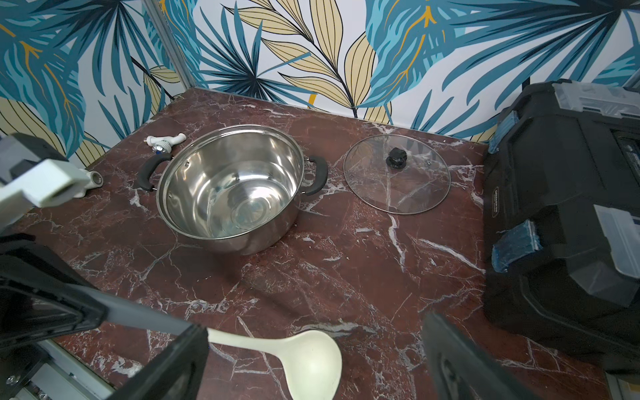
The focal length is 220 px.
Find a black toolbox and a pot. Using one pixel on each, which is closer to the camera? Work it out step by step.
Black toolbox: at (563, 165), depth ≈ 29.4 cm
Pot: at (230, 189), depth ≈ 52.1 cm
Compare the depths: 29.4 < 52.1
Closer: black toolbox
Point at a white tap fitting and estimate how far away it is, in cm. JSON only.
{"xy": [161, 145], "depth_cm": 59.6}
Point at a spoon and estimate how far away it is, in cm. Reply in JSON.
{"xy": [307, 353], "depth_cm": 26.6}
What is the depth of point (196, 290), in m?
0.403
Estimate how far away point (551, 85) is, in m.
0.398
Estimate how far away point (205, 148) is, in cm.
47.0
